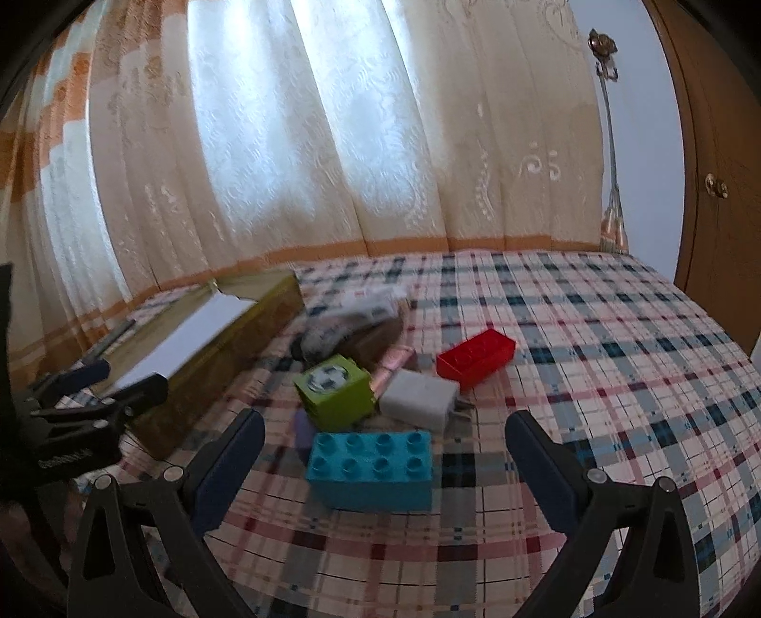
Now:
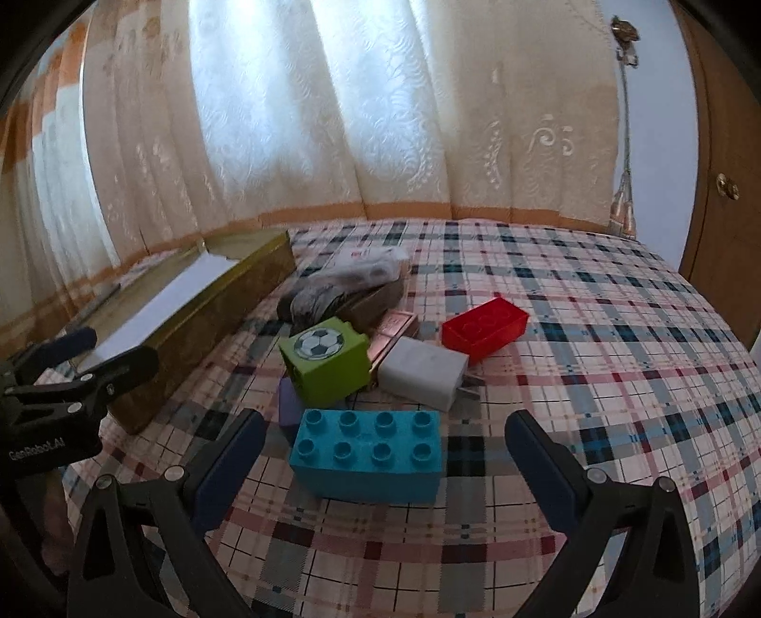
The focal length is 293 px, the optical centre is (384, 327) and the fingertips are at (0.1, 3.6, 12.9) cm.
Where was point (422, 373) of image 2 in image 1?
[418, 400]
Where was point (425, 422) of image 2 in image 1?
[417, 440]
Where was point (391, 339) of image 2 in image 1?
[391, 372]
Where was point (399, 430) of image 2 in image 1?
[395, 447]
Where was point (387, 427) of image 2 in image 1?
[385, 445]
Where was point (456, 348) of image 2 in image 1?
[449, 377]
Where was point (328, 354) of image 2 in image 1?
[336, 388]
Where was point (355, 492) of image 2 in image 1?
[361, 501]
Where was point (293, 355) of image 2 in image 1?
[306, 389]
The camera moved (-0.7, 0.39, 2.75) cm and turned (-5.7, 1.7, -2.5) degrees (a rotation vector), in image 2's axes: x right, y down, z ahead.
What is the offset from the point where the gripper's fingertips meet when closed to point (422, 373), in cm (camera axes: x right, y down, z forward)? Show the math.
Match in image 1: (418, 400)
Lens distortion: small
Corrected for the turn = (418, 400) rotated by (5.7, -1.7, 2.5) degrees = (406, 371)
Shift in x = 406 − 422 = -16 px
Pixels from centre = 406 − 384 = 22 px
Depth = (focal length × move right − pixels from centre × move ahead) / shift = (293 × (-0.7) − 22 × 2.75) / (-16) = (-205.1 − 60.5) / (-16) = -265.6 / (-16) = 16.6 cm
Right of the camera = (x − centre x) × depth / focal length = (422 − 384) × 16.6 / 293 = 2.2 cm
Down from the camera = (y − centre y) × depth / focal length = (373 − 327) × 16.6 / 293 = 2.6 cm
Offset = (right, down, depth) − fingertips = (2.2, 2.6, 16.6) − (0.1, 3.6, 12.9) = (2.1, -1.0, 3.7) cm
Would closing now pinch that exact spot? no
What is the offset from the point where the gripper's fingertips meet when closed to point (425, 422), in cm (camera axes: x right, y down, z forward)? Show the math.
Match in image 1: (417, 440)
Lens distortion: small
Corrected for the turn = (417, 440) rotated by (5.7, -1.7, 2.5) degrees = (403, 408)
Shift in x = 403 − 425 = -22 px
Pixels from centre = 403 − 384 = 19 px
Depth = (focal length × move right − pixels from centre × move ahead) / shift = (293 × (-0.7) − 19 × 2.75) / (-22) = (-205.1 − 52.25) / (-22) = -257.35 / (-22) = 11.7 cm
Right of the camera ≈ 1.7 cm
Down from the camera ≈ 4.0 cm
Offset = (right, down, depth) − fingertips = (1.7, 4.0, 11.7) − (0.1, 3.6, 12.9) = (1.6, 0.4, -1.2) cm
Would closing now pinch that exact spot? yes
